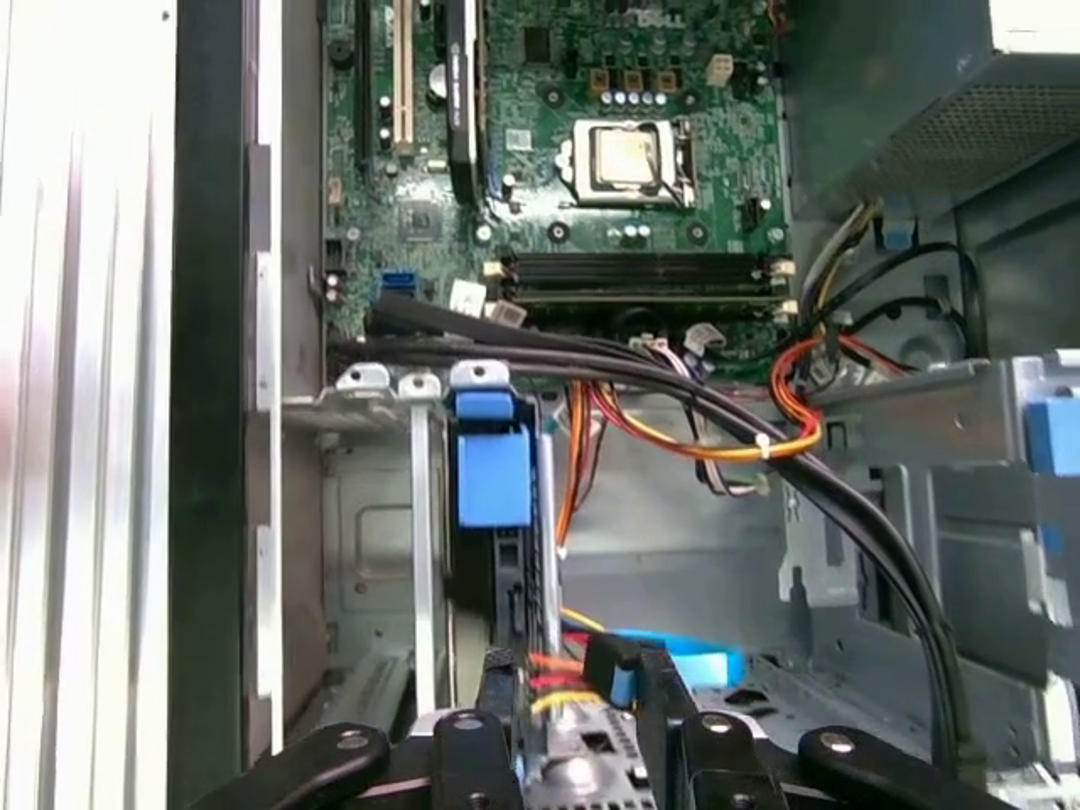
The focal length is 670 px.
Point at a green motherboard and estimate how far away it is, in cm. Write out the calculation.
Pixel: (687, 63)
Edges: (325, 168), (781, 166)
Size in pixels = sqrt((781 - 325)^2 + (168 - 166)^2) = 456 px
True size ≈ 24.4 cm
Depth = focal length * true size / size in pixels = 670 * 24.4 / 456 = 35.9 cm
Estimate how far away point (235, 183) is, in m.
0.181
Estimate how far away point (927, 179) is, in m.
0.325
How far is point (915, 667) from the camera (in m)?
0.265
